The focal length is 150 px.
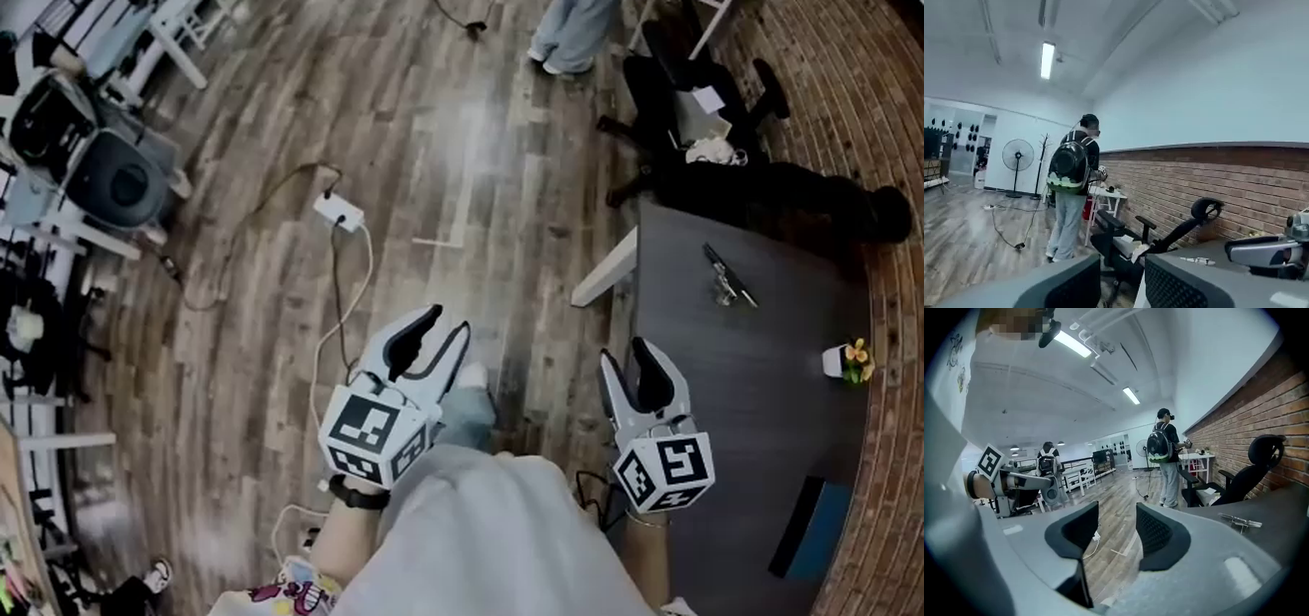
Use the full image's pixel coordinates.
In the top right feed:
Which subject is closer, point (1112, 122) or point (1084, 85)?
point (1112, 122)

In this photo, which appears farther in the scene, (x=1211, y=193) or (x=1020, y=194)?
(x=1020, y=194)

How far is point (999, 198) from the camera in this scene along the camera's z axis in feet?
8.65

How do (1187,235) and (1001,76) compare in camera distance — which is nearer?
(1187,235)

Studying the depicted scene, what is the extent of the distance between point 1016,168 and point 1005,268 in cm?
267.9

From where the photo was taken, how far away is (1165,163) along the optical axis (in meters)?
1.53

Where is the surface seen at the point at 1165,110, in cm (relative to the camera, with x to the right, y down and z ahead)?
(50.7, -47.5, 156.3)

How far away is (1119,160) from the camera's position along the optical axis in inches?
94.76

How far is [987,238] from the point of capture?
1235mm

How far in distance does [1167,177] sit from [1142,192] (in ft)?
1.31

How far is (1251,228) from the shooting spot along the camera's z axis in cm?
66.8

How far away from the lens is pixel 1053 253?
4.175 ft

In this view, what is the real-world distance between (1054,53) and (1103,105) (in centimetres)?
144.7

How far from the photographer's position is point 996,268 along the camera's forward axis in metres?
0.85

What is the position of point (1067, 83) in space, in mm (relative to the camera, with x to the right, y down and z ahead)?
(-1240, -1812, 3690)

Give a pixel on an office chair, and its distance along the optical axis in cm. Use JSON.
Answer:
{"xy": [1174, 233], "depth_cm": 67.3}

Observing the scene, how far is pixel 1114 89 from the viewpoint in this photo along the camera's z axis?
10.014 feet

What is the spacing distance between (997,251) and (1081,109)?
146.82 inches
